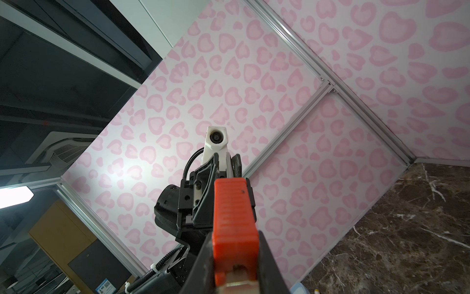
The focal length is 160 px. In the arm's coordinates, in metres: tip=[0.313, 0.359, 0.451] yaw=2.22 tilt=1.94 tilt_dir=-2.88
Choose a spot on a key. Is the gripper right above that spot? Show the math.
Key: at (235, 283)
Going straight down, the gripper lands: below the image
Error right in the image ≈ -0.003 m
Error up in the image ≈ -0.024 m (as if seen from straight overhead; perspective puts the point's pixel above the landing spot)
Image right, in the arm's axes = (cos(yaw), sin(yaw)) = (cos(2.22), sin(2.22)) = (-0.605, 0.797)
Image up, in the arm's axes = (-sin(yaw), cos(yaw)) = (-0.797, -0.605)
Move = error right × image right + error up × image up = -0.003 × (-0.605, 0.797) + (-0.024) × (-0.797, -0.605) = (0.021, 0.012) m
New position = tip + move = (0.313, 0.359) + (0.021, 0.012) = (0.334, 0.371) m
Length of the move = √(0.021² + 0.012²) = 0.024 m
Lined up (within 0.02 m)? 0.024 ≥ 0.02, so no
